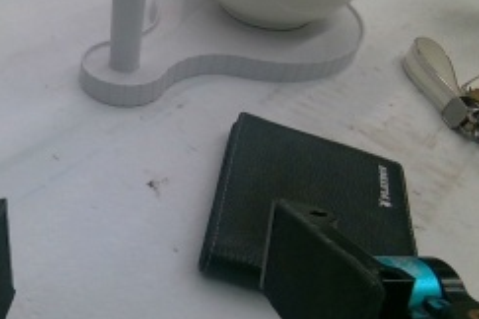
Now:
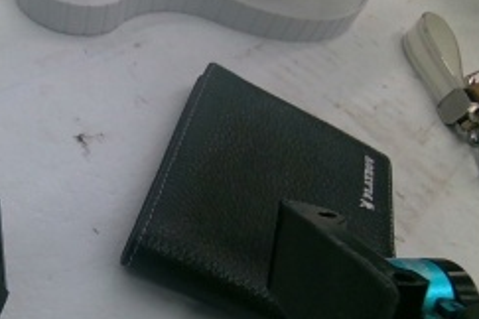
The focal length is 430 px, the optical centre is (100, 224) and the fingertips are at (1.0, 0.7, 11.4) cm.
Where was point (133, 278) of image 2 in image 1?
[210, 280]
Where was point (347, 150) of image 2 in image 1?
[363, 163]
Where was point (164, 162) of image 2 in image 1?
[218, 193]
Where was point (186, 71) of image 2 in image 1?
[222, 121]
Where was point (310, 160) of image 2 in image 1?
[332, 175]
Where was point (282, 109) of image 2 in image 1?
[303, 139]
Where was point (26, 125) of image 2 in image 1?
[110, 180]
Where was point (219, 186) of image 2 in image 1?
[263, 204]
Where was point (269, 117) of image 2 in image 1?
[293, 147]
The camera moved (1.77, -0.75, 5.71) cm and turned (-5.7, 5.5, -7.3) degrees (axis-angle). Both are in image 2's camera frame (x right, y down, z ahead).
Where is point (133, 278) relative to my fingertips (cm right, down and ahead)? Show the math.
In image 1: (210, 280)
Lens distortion: small
With the camera's turn undone = (210, 280) rotated by (5.7, -5.5, 7.3) degrees = (161, 247)
Disparity in y = 247 - 278 = -31 px
Pixels from centre = 247 - 224 = 23 px
Depth = (focal length · move down - pixels from centre · move ahead) / disparity = (430 · (-0.75) - 23 · 5.71) / (-31) = (-322.5 - 131.33) / (-31) = -453.83 / (-31) = 14.6 cm
Right of the camera = (x - centre x) · depth / focal length = (133 - 100) · 14.6 / 430 = 1.1 cm
Down from the camera = (y - centre y) · depth / focal length = (278 - 224) · 14.6 / 430 = 1.8 cm
Offset = (right, down, depth) - fingertips = (1.1, 1.8, 14.6) - (1.0, 0.7, 11.4) = (0.1, 1.1, 3.2) cm
Between the fingers? no
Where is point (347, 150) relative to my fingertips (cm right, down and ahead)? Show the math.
In image 1: (363, 163)
Lens distortion: small
With the camera's turn undone = (363, 163) rotated by (5.7, -5.5, 7.3) degrees = (321, 153)
Disparity in x = 321 - 347 = -26 px
Pixels from centre = 321 - 100 = 221 px
Depth = (focal length · move right - pixels from centre · move ahead) / disparity = (430 · 1.77 - 221 · 5.71) / (-26) = (761.1 - 1261.91) / (-26) = -500.81 / (-26) = 19.3 cm
Right of the camera ≈ 11.3 cm
Down from the camera ≈ -3.3 cm
Offset = (right, down, depth) - fingertips = (11.3, -3.3, 19.3) - (1.0, 0.7, 11.4) = (10.3, -4.0, 7.9) cm
Between the fingers? no
